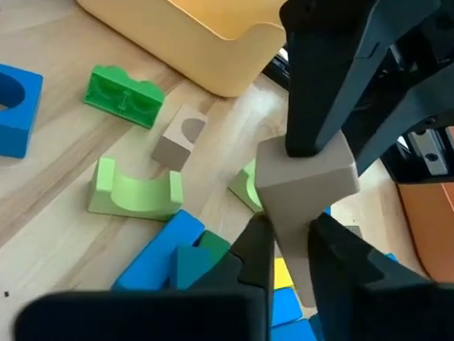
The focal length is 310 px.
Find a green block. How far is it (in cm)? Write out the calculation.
Position in the image: (129, 97)
Opposite edges: (115, 114), (131, 78)
Size in the image = √((131 - 115)² + (114 - 78)²) = 39 px
Physical size ≈ 3.6 cm
Depth = focal length × physical size / size in the image = 310 × 3.6 / 39 = 28.6 cm
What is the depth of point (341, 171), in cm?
8.9
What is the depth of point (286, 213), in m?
0.097
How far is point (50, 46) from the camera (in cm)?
30.0
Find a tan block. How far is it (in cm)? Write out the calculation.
Position in the image: (173, 149)
Opposite edges: (166, 130), (193, 145)
Size in the image = √((193 - 166)² + (145 - 130)²) = 31 px
Physical size ≈ 2.6 cm
Depth = focal length × physical size / size in the image = 310 × 2.6 / 31 = 26.0 cm
